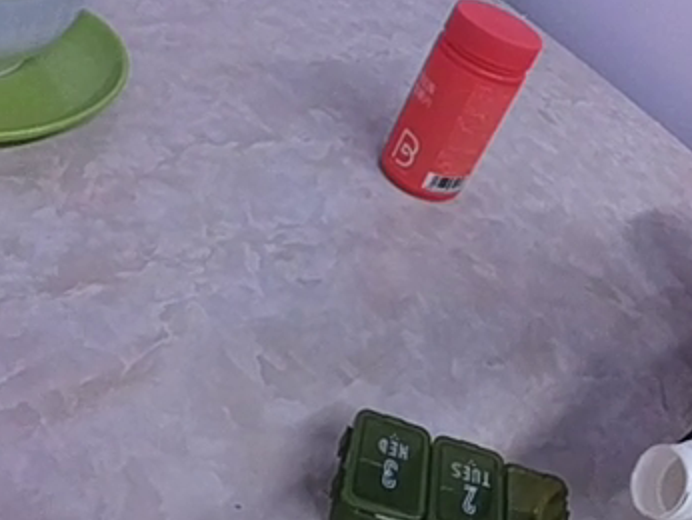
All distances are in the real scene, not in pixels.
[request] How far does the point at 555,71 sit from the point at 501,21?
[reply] Between the point at 501,21 and the point at 555,71, the distance is 32.2 centimetres.
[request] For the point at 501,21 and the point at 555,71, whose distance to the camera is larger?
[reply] Comparing how far the point at 501,21 and the point at 555,71 are from the camera, the farther is the point at 555,71.
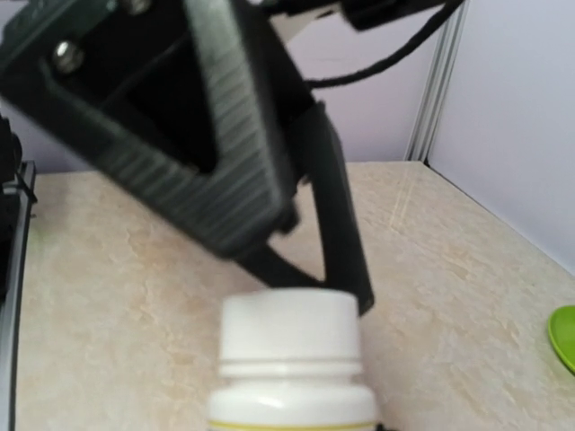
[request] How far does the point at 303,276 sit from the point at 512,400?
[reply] Between the point at 512,400 and the point at 303,276, the distance is 36.5 centimetres.
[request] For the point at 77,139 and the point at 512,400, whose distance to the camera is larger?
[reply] Comparing how far the point at 77,139 and the point at 512,400 are from the camera, the farther is the point at 512,400.
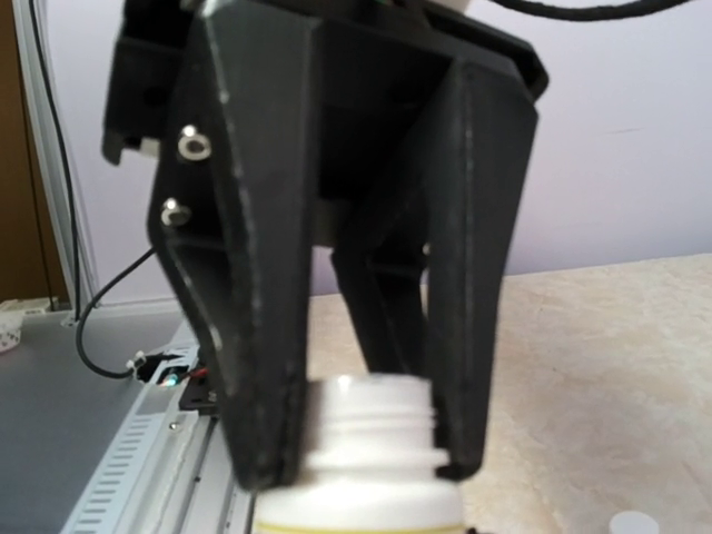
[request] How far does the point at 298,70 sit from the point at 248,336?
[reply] Between the point at 248,336 and the point at 298,70, the distance is 4.3 centimetres.
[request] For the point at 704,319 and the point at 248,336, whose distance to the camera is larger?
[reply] Comparing how far the point at 704,319 and the point at 248,336 are from the camera, the farther is the point at 704,319.
